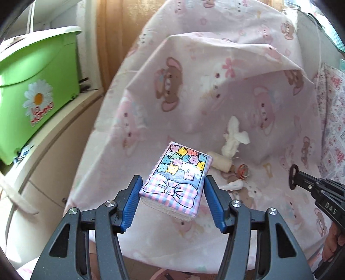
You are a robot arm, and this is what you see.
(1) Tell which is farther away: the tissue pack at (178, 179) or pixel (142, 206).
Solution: Probably pixel (142, 206).
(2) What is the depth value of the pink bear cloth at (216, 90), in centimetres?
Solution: Around 17.3 centimetres.
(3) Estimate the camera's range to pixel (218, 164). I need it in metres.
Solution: Approximately 0.207 metres.
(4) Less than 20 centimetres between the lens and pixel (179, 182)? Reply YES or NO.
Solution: YES
